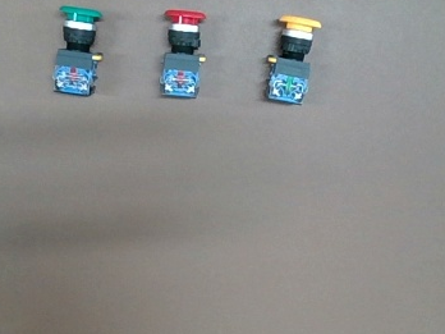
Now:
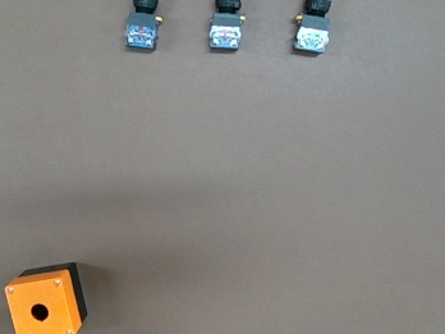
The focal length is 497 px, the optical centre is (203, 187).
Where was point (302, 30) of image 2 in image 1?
[276, 75]
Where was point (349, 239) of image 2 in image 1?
[325, 315]
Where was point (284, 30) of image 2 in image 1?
[253, 72]
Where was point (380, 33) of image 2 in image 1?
[369, 79]
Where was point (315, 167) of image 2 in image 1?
[287, 234]
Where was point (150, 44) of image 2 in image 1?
[85, 89]
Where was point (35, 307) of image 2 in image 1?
out of view
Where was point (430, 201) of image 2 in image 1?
[418, 272]
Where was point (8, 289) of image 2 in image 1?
out of view
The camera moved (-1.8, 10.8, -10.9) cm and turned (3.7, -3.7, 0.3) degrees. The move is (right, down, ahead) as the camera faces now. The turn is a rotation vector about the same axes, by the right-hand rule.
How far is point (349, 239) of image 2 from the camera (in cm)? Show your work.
Same point in image 1: (325, 315)
Lens distortion: small
With the camera's turn undone = (325, 315) rotated by (-3.7, 3.7, -0.3) degrees = (363, 352)
Disparity in y = 352 - 239 = 113 px
Pixels from centre = 352 - 187 = 165 px
Depth = (focal length · move down - pixels from centre · move ahead) / disparity = (497 · 10.8 - 165 · (-10.9)) / 113 = (5367.6 - (-1798.5)) / 113 = 7166.1 / 113 = 63.4 cm
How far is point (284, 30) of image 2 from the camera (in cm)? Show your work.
Same point in image 1: (253, 72)
Lens distortion: small
With the camera's turn undone = (253, 72) rotated by (-3.7, 3.7, -0.3) degrees = (284, 104)
Disparity in y = 104 - 30 = 74 px
Pixels from centre = 104 - 187 = -83 px
Depth = (focal length · move down - pixels from centre · move ahead) / disparity = (497 · 10.8 - (-83) · (-10.9)) / 74 = (5367.6 - 904.7) / 74 = 4462.9 / 74 = 60.3 cm
